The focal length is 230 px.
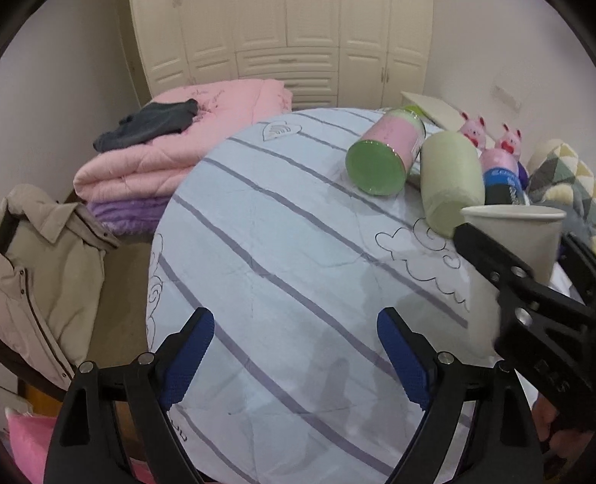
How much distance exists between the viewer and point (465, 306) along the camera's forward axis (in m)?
0.154

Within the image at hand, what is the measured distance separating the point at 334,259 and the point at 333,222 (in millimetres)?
42

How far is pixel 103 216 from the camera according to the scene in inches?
30.03

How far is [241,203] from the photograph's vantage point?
23.2cm

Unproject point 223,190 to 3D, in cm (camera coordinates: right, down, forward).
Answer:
(-8.2, -5.7, 24.7)

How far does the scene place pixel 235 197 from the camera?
9.39 inches

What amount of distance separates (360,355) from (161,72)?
2196 millimetres

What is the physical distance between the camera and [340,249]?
0.194m

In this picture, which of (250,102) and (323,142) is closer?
(323,142)

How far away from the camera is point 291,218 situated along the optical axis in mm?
218

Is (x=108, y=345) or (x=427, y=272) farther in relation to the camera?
(x=108, y=345)

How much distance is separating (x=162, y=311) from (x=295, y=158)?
0.740ft

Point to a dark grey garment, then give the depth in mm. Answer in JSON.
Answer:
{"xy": [147, 124], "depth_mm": 696}

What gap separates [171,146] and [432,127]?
752 mm

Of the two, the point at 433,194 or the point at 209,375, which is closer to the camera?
the point at 209,375

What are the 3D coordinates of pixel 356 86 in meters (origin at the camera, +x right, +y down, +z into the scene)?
(0.482, -1.268, 1.564)

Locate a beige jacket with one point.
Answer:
(41, 270)

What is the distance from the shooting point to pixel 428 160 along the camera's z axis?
0.203m

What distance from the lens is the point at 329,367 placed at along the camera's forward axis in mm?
134
